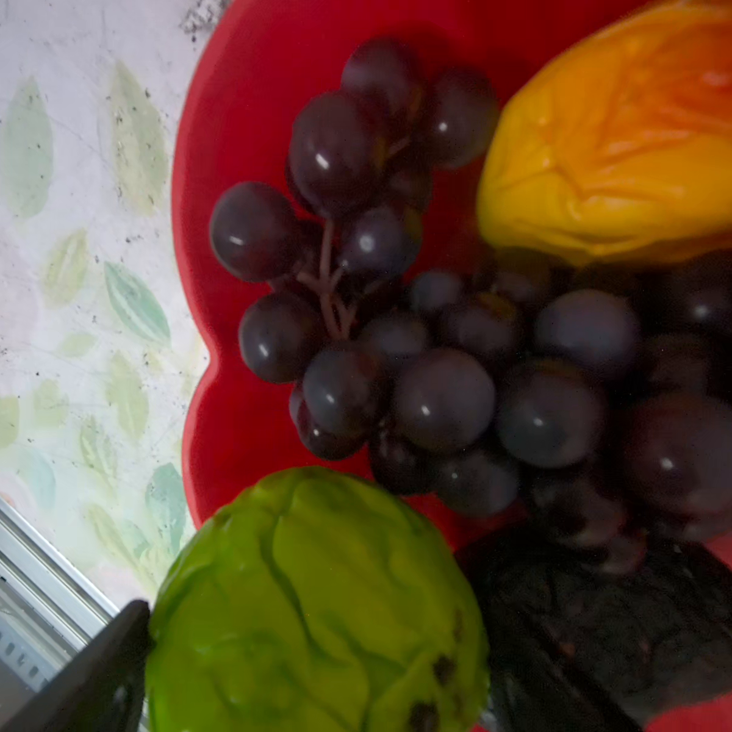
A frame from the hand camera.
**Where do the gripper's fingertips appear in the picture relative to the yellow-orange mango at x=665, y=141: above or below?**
below

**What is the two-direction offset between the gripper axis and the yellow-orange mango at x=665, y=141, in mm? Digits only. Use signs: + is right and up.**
53, 91

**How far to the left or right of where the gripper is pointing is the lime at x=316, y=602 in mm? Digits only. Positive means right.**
-1

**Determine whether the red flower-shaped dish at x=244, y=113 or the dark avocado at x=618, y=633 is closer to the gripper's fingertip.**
dark avocado

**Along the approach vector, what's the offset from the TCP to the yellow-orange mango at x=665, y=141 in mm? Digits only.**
11

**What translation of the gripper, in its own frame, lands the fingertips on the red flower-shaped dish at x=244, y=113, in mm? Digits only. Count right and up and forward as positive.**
-16, 96, 35

